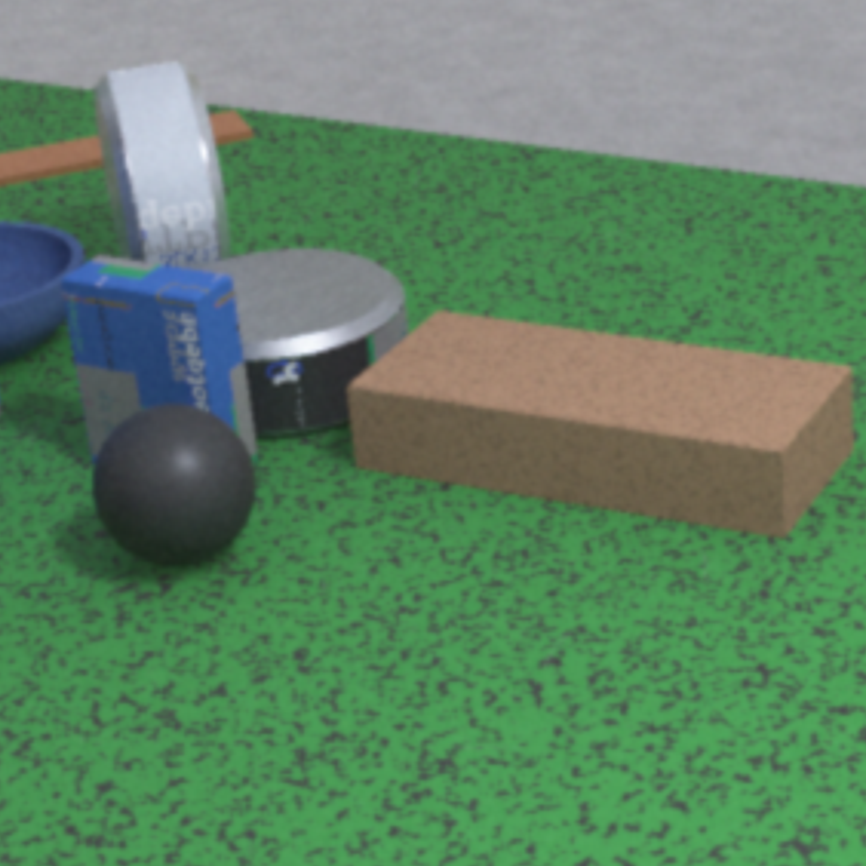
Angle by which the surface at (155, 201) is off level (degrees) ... 77 deg
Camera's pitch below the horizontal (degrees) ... 26 deg
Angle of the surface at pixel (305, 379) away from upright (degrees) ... 0 deg
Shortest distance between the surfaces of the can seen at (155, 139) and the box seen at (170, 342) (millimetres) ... 75 mm
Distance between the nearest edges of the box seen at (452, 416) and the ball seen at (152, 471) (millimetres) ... 45 mm
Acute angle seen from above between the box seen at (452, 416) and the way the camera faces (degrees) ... 59 deg
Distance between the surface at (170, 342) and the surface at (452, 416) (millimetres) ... 89 mm
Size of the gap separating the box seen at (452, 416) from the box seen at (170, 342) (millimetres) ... 33 mm
